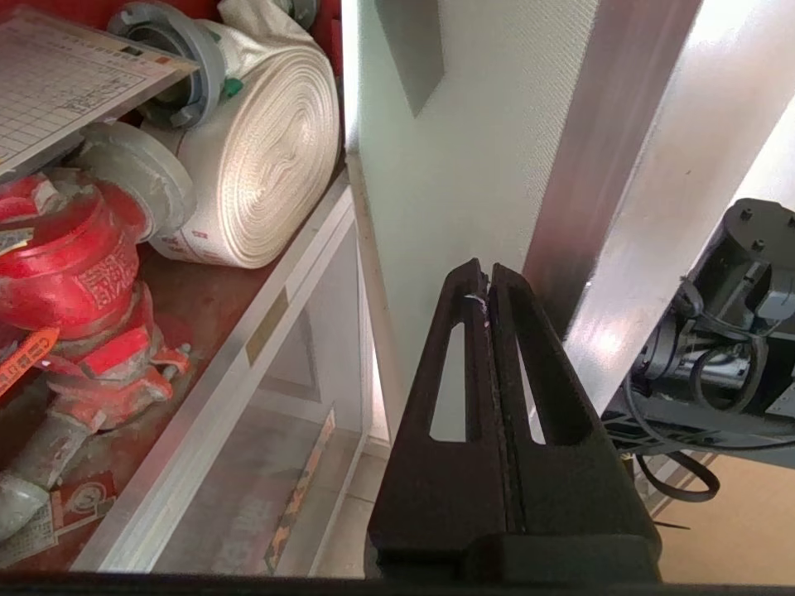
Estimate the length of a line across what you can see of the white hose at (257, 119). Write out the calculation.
Real size: about 29.7 cm
Edge pixels: (179, 259), (306, 33)
Size in the image = sqrt((306 - 179)^2 + (259 - 33)^2) = 259 px
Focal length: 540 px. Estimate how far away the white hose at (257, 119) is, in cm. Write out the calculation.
Distance from the camera = focal length * real size / size in the image = 540 * 29.7 / 259 = 61.9 cm
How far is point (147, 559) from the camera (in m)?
0.464
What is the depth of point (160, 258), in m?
0.618
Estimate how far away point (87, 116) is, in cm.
32.7
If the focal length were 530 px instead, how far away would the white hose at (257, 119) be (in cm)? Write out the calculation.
Distance from the camera = focal length * real size / size in the image = 530 * 29.7 / 259 = 60.8 cm
